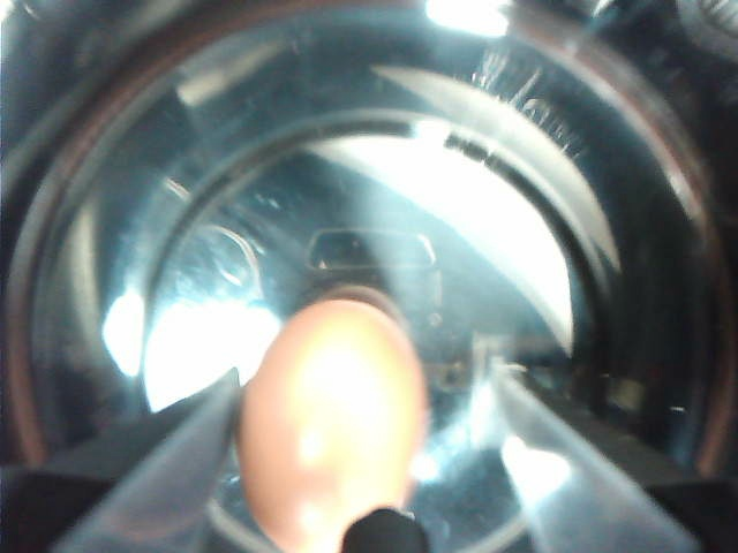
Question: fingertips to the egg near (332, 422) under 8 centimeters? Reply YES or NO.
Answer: YES

